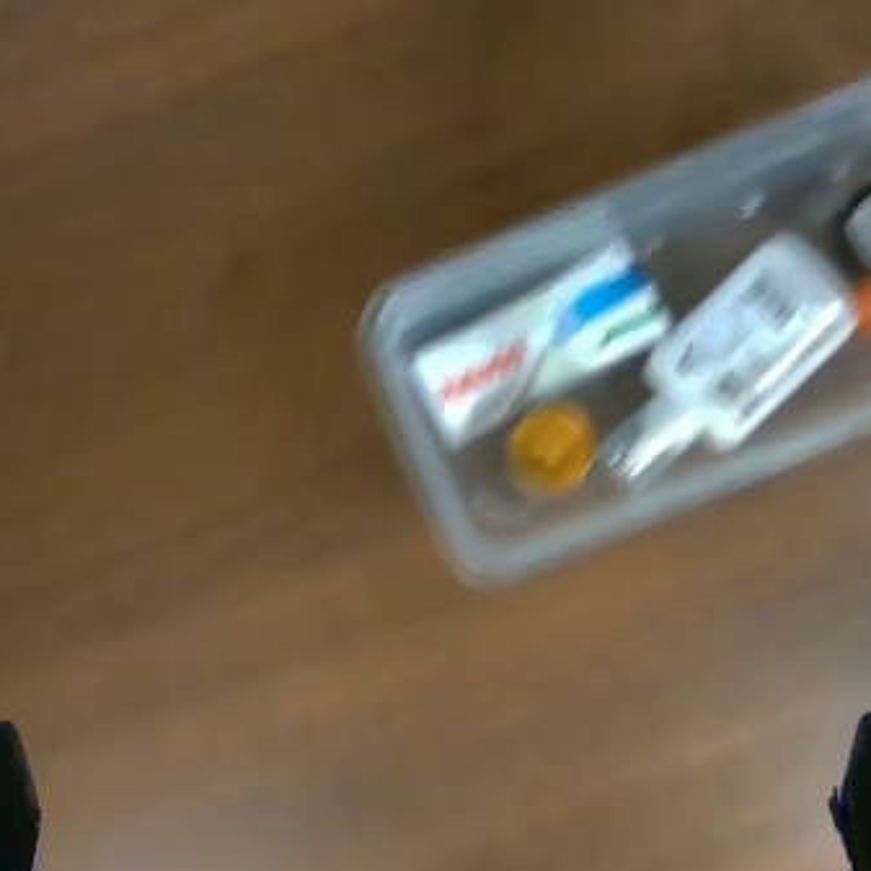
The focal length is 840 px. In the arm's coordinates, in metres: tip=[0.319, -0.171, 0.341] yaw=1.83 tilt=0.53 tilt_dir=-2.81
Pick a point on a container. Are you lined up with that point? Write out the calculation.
Container: at (471, 549)
Spot straight below the gripper: (473, 580)
Gap right in the picture ≈ -0.001 m
Gap up in the picture ≈ 0.017 m
Picture right, in the arm's axes = (cos(yaw), sin(yaw)) = (cos(1.83), sin(1.83)) = (-0.256, 0.967)
Picture up, in the arm's axes = (-sin(yaw), cos(yaw)) = (-0.967, -0.256)
Move = gap right × picture right + gap up × picture up = -0.001 × (-0.256, 0.967) + 0.017 × (-0.967, -0.256) = (-0.016, -0.005) m
Goal = tip + move = (0.319, -0.171) + (-0.016, -0.005) = (0.303, -0.176) m
Distance to move = √((-0.016)² + (-0.005)²) = 0.017 m
Lined up (within 0.02 m)? 0.017 < 0.02, so yes
